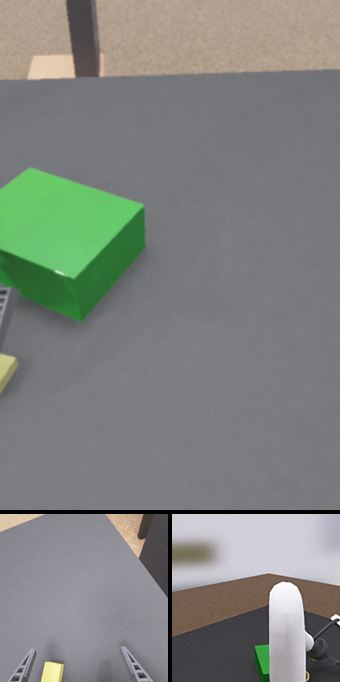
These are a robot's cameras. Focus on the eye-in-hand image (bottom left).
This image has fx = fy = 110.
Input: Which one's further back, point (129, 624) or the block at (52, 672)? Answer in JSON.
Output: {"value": "point (129, 624)"}
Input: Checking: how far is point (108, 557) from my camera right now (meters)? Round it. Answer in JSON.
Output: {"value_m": 0.24}
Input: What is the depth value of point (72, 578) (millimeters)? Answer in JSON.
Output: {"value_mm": 232}
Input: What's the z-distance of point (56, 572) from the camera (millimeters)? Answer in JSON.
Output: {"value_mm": 246}
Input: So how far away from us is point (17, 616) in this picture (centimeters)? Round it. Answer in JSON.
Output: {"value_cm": 21}
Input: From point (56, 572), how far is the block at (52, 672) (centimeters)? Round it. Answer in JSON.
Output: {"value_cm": 18}
